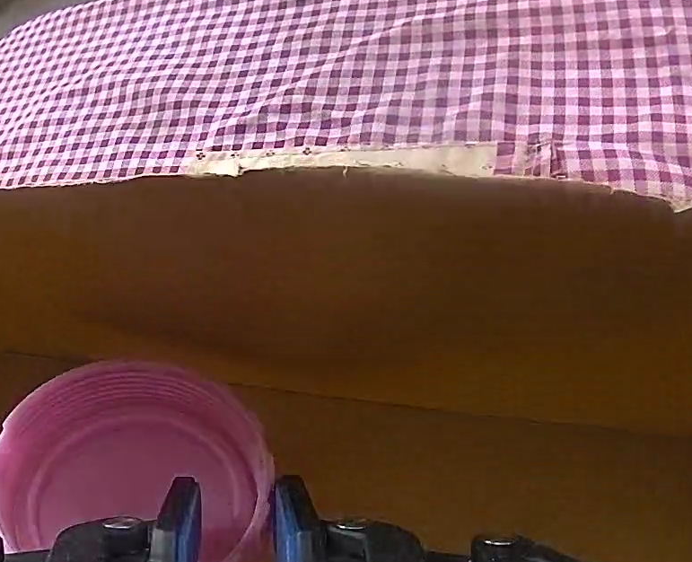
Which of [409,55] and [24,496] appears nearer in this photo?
[24,496]

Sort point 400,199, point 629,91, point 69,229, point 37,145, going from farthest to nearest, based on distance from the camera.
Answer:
point 37,145
point 629,91
point 69,229
point 400,199

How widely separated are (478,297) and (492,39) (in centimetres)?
16.1

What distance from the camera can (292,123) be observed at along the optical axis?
0.846 ft

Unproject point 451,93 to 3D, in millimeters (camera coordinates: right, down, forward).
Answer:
(41, -70, 244)

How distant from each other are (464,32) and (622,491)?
0.592ft

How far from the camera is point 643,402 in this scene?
152 millimetres

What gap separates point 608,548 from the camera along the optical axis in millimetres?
157

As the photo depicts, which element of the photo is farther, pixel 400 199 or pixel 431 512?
pixel 431 512

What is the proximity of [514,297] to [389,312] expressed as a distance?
0.029 meters

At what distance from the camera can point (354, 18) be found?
0.279 metres

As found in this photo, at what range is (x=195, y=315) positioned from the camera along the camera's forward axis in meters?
0.166

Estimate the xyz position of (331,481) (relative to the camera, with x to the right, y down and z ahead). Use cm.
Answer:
(-0.3, 5.7, 18.6)

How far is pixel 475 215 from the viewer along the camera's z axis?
0.103 meters

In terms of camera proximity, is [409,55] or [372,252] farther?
[409,55]

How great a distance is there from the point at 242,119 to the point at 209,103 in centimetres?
2.2

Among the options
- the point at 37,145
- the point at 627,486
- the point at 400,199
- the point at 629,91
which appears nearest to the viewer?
the point at 400,199

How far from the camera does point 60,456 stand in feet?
0.494

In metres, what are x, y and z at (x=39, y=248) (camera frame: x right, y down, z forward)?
(-0.072, -0.009, 0.148)

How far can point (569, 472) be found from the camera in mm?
169

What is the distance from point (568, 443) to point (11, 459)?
144 millimetres

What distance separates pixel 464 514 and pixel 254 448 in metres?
0.065

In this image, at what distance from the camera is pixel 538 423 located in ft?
0.582
